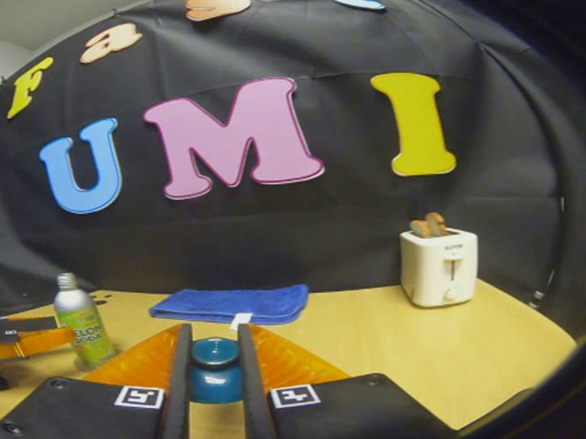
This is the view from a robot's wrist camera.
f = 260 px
Operator: Depth-wise, the spot at 102,393 or the spot at 409,269: which comes first?
Robot: spot at 102,393
Operator: I wonder if the spot at 336,396 is further away from the camera than the spot at 116,64.
Robot: Nope.
Operator: Determine the distance from the spot at 132,88 to the spot at 102,393. Answer in inches. Number only.
Robot: 26.6
Operator: Is the gap between the camera and the spot at 376,90 smaller than 30 inches?
Robot: Yep.
Operator: What's the z-distance of the spot at 132,88 from the camera in inches? Number only.
Robot: 18.2
